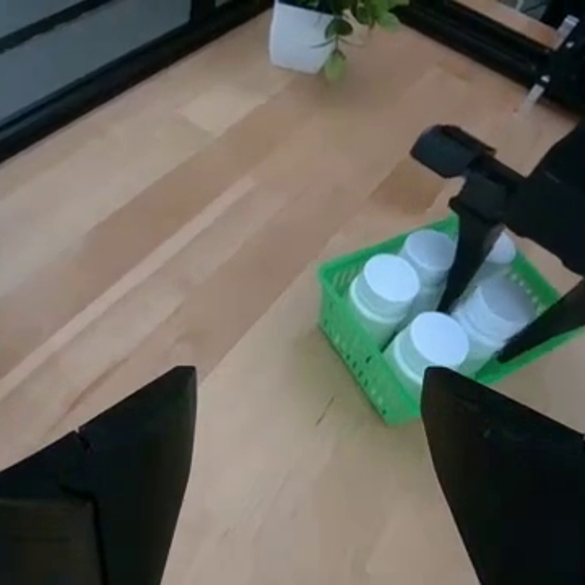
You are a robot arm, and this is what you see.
Prompt: Ignore everything else; how wide is the bottle at pixel column 382, row 290?
A) 37 millimeters
B) 63 millimeters
Response: A

Prompt: Distance between the bottle at pixel column 382, row 290 and the basket at pixel column 397, row 405 please
A) 72 millimeters
B) 141 millimeters
Response: A

Prompt: Estimate the camera's range to the bottle at pixel column 382, row 290.
A) 315 millimeters
B) 194 millimeters
Response: A

